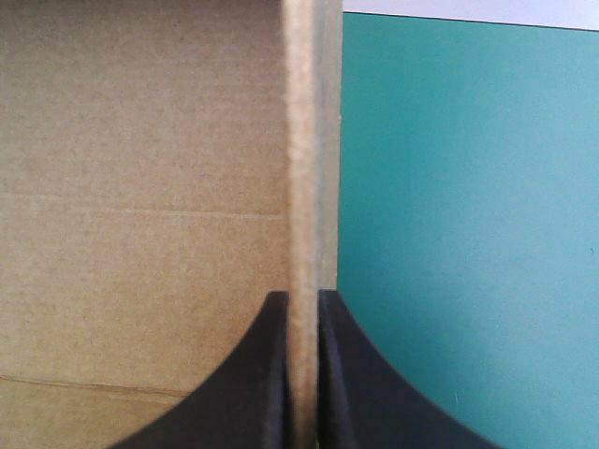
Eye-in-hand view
Judging by depth only, is point (560,190) nearer to the viewer than point (369,46)? True or false? true
how far between point (560,190) and point (442,393)
Answer in mm. 196
How far from the camera would you say point (591,169) is, in mm? 393
Quick one: depth of point (442,393), in mm? 370
